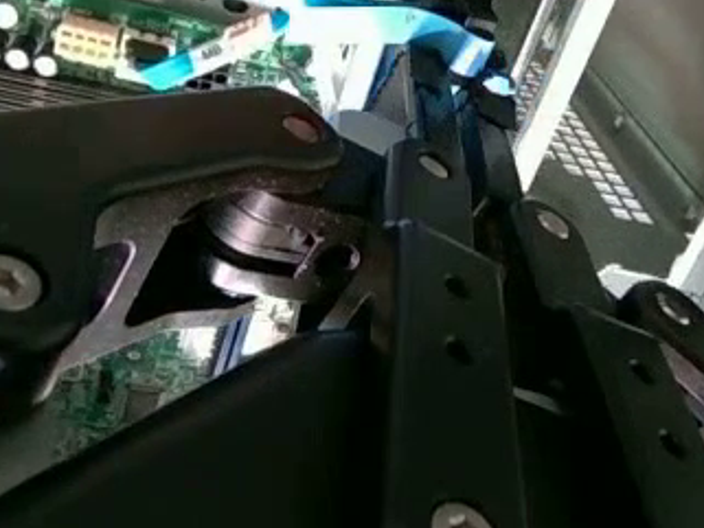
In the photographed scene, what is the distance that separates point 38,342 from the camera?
6.9 cm

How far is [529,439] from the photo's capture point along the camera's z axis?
8.8 centimetres

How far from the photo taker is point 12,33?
0.291 metres

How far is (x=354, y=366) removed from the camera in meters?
0.087

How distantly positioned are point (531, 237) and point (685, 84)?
0.482 ft

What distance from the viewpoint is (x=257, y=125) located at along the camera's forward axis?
0.108 metres

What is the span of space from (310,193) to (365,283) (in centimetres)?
1.7

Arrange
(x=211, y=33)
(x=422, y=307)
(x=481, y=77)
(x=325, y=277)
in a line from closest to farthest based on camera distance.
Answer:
(x=422, y=307) < (x=325, y=277) < (x=481, y=77) < (x=211, y=33)

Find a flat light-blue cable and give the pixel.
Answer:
[349,18]

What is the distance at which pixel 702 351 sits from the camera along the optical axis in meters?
0.113

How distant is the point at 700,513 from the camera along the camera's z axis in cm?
7.7

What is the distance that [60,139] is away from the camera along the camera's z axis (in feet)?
0.289

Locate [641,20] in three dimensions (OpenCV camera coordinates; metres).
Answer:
(0.091, -0.077, 0.264)

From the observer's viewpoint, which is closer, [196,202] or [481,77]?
[196,202]

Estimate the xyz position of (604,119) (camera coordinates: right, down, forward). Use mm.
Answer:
(81, -46, 271)

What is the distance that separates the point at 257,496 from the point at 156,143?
42 mm

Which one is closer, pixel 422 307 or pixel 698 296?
pixel 422 307

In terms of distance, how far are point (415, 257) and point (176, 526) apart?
0.129 ft
